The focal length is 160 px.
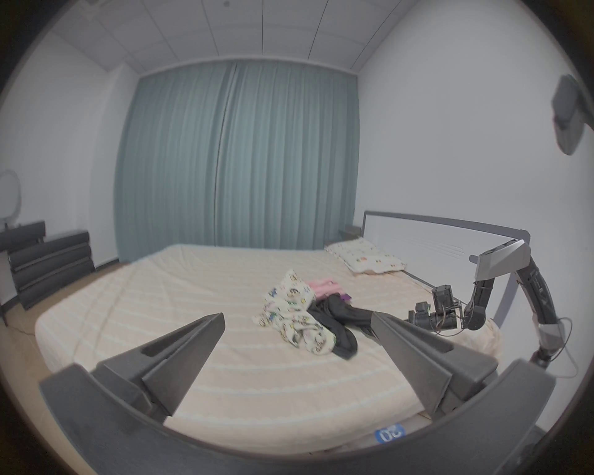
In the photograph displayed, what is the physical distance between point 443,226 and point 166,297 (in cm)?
152.1

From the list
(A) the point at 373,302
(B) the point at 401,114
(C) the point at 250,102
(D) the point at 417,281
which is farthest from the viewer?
(C) the point at 250,102

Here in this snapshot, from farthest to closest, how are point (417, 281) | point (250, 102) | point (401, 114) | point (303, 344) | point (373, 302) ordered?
point (250, 102), point (401, 114), point (417, 281), point (373, 302), point (303, 344)

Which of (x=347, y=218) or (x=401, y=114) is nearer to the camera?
(x=401, y=114)

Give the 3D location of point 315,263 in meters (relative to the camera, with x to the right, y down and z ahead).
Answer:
(0.155, 0.206, 1.250)

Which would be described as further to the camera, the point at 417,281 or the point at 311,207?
the point at 311,207

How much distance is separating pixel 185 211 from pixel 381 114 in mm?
2451

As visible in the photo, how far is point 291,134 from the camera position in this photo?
66.85 inches

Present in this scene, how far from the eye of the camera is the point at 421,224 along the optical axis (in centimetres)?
93.0

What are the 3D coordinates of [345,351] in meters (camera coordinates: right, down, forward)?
(0.150, 0.345, 0.411)

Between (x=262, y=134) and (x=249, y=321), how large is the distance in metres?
1.886

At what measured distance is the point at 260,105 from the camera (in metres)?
1.576

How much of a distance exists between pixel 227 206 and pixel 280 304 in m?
1.505

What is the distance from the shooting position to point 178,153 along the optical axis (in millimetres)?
1538

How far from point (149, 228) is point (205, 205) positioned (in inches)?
34.88

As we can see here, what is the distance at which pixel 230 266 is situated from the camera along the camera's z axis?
3.429 feet

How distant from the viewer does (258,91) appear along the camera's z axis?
153.2 cm

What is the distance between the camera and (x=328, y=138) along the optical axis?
69.58 inches

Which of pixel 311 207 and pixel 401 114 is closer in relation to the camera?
pixel 401 114

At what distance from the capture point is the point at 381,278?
996 mm

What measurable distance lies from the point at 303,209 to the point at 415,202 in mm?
1192

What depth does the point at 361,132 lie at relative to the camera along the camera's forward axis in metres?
1.726

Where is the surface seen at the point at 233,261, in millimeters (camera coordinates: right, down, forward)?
(-472, 182, 1161)
